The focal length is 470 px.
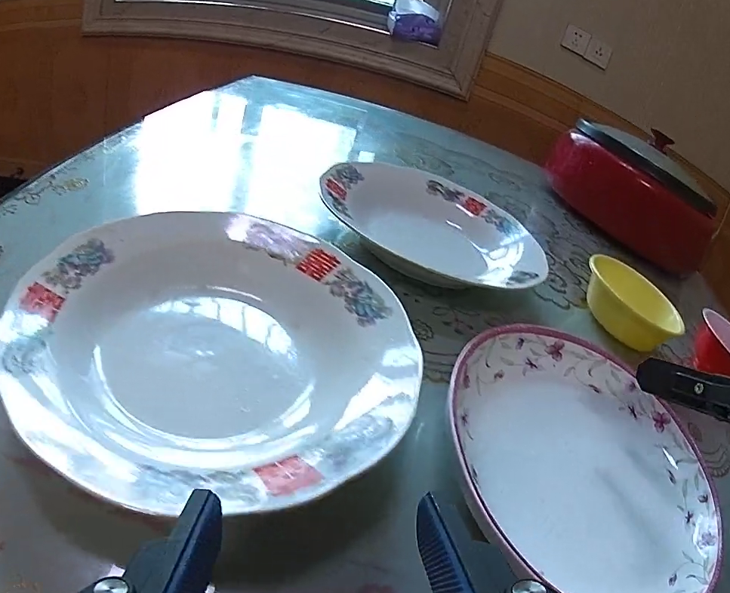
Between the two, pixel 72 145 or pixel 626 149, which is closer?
pixel 626 149

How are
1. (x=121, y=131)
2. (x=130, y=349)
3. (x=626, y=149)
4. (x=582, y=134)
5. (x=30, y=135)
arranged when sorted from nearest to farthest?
(x=130, y=349) → (x=121, y=131) → (x=626, y=149) → (x=582, y=134) → (x=30, y=135)

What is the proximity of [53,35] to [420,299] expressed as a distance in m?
1.907

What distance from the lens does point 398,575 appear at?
0.515 ft

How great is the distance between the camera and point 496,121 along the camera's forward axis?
1401 millimetres

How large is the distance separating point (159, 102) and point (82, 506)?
166.5cm

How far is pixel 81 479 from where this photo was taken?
11.9 cm

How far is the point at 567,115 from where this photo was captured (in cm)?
135.3

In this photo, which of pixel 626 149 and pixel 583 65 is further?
pixel 583 65

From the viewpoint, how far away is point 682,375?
0.583ft

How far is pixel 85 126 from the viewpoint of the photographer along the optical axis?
4.978ft

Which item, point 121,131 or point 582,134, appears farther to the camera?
point 582,134

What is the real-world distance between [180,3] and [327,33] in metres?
0.537

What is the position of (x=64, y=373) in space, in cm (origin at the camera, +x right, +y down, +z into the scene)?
(-13.1, 2.9, 17.0)

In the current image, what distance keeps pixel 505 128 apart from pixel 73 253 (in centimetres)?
145.1

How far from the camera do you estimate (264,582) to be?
0.140 metres

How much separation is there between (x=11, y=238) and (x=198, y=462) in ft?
0.753

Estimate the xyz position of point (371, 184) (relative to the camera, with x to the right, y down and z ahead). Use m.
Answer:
(0.007, -0.101, 0.407)

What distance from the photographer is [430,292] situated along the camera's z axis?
0.331 meters

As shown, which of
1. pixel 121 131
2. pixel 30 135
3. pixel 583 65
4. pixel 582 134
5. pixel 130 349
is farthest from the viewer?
pixel 30 135

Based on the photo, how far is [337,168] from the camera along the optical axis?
38.5 cm

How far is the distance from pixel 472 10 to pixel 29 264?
4.721ft

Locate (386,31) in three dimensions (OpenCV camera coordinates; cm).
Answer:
(8.9, -87.0, 133.1)
